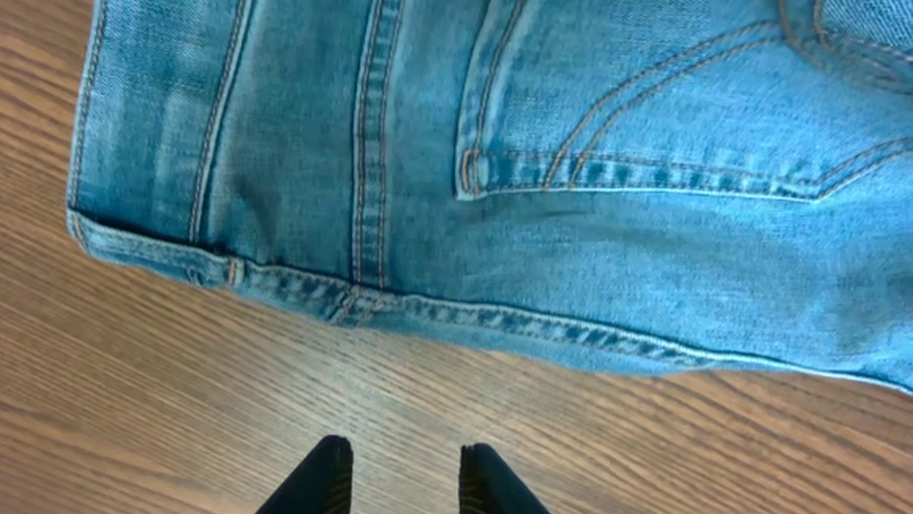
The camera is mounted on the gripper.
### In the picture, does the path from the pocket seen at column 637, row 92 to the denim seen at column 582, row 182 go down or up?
Down

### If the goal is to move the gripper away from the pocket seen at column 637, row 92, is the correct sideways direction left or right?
Left

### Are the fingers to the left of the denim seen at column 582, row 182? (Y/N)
Y

